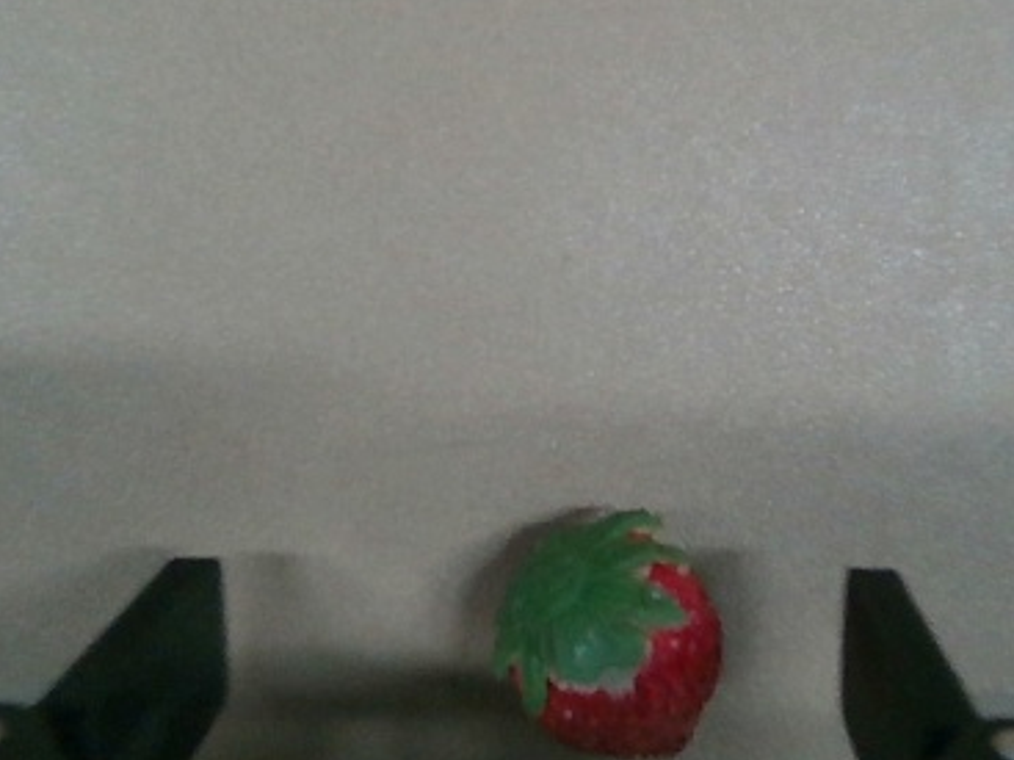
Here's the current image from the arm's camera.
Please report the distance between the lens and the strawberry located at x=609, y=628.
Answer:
14.0 cm
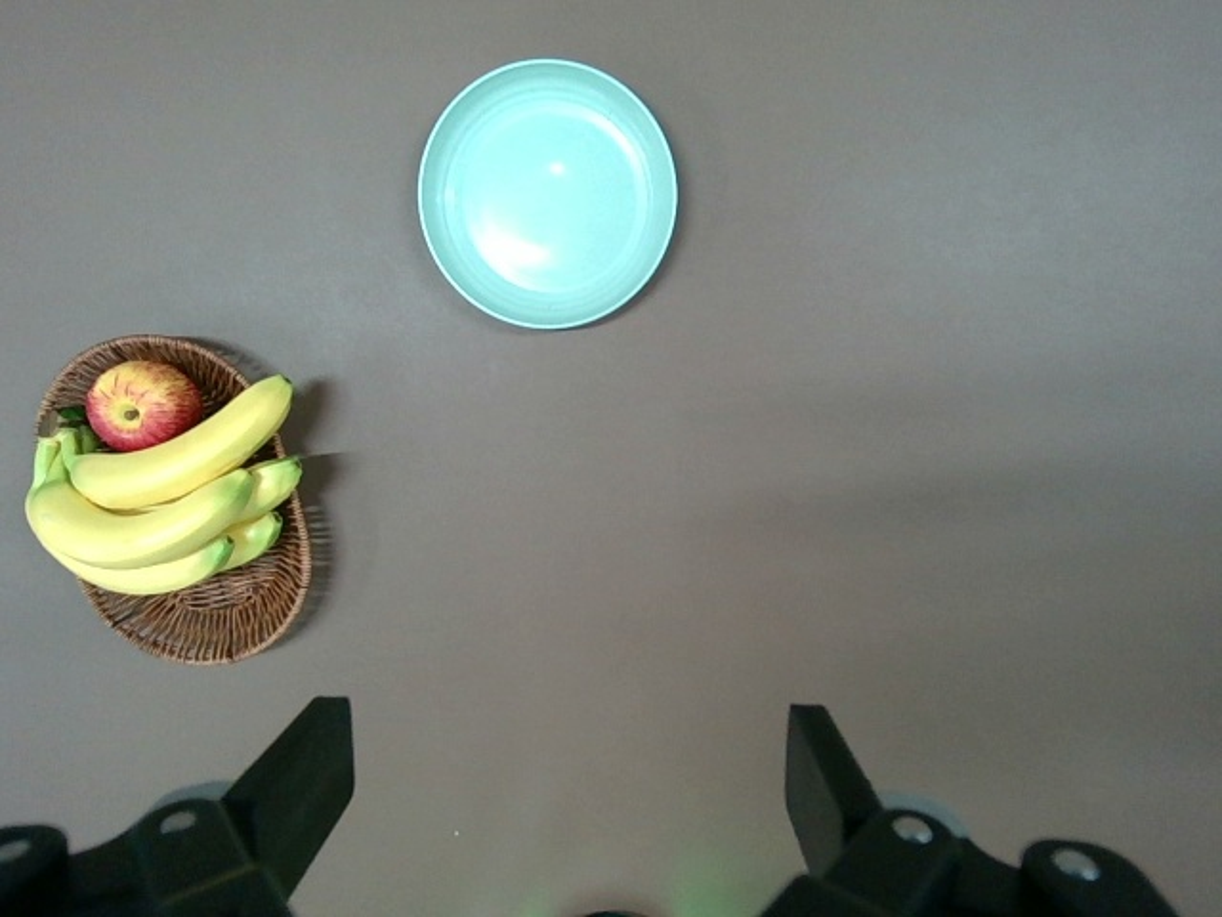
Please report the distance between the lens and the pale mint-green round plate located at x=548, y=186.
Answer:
58.1 cm
